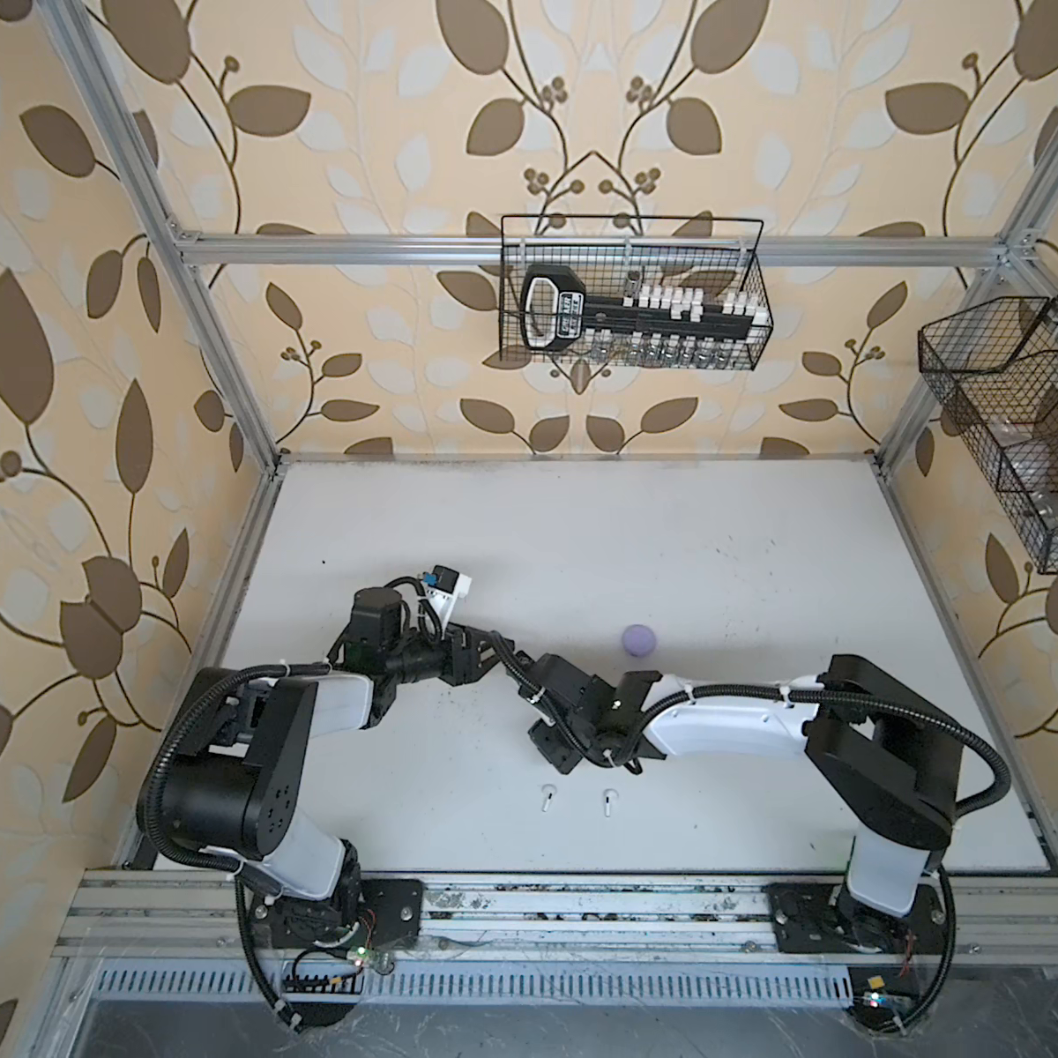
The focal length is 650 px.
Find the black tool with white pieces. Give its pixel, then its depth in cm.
(558, 309), 84.7 cm
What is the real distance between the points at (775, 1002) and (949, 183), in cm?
103.5
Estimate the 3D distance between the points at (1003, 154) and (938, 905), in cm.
93.9
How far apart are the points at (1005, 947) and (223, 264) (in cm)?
134.8
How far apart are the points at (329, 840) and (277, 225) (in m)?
0.817
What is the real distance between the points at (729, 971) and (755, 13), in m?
1.074
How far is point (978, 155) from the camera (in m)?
0.845
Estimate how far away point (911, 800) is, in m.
0.459
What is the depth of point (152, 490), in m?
0.916
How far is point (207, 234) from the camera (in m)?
0.936
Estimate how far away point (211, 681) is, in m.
0.507
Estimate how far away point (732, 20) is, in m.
0.742
